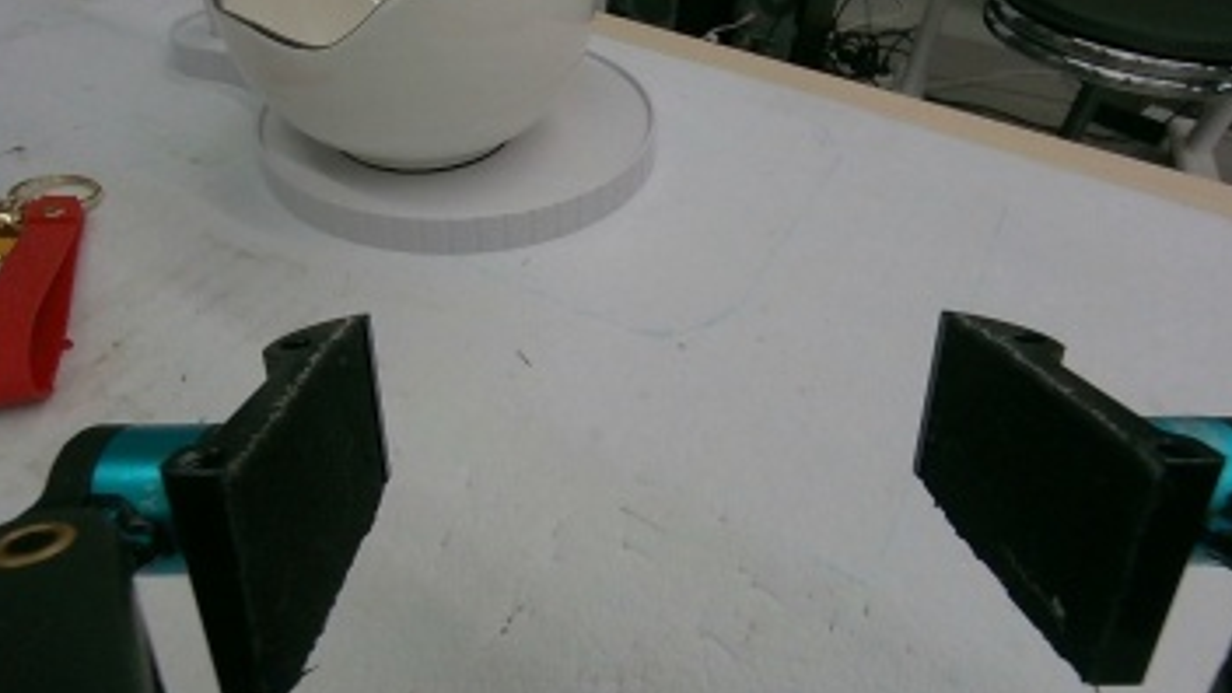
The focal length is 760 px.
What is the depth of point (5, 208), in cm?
27.7
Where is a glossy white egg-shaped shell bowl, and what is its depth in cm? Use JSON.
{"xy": [414, 71], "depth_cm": 23.7}
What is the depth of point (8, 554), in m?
0.067
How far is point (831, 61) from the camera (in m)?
1.799
